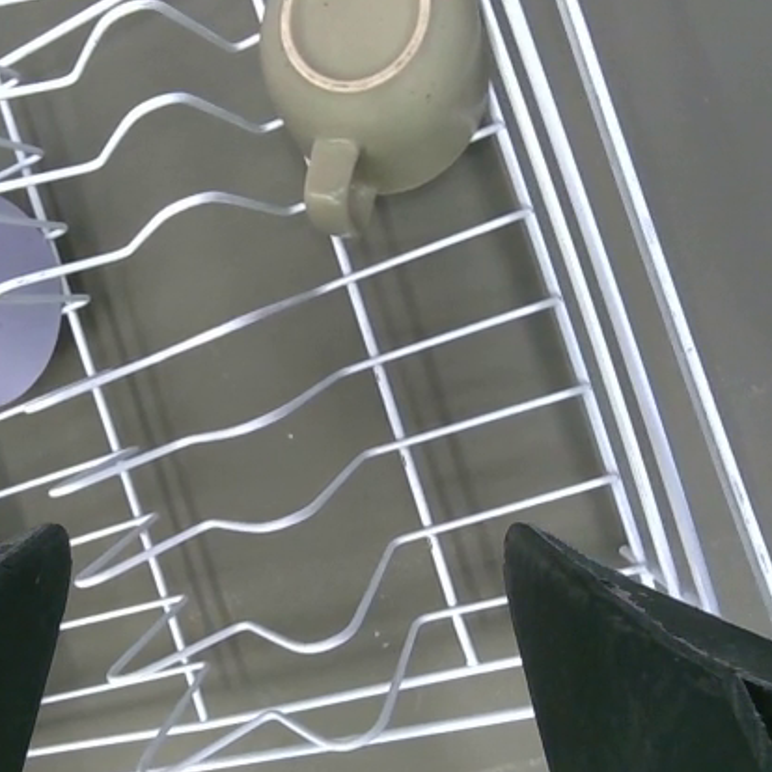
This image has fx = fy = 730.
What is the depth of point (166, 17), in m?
0.288
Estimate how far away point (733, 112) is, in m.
0.231
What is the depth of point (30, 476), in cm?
32.4
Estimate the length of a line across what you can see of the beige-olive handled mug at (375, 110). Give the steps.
Physical span ≈ 6.2 cm
Edge pixels: (278, 110), (482, 110)
Span in pixels = 482 − 278 = 204 px
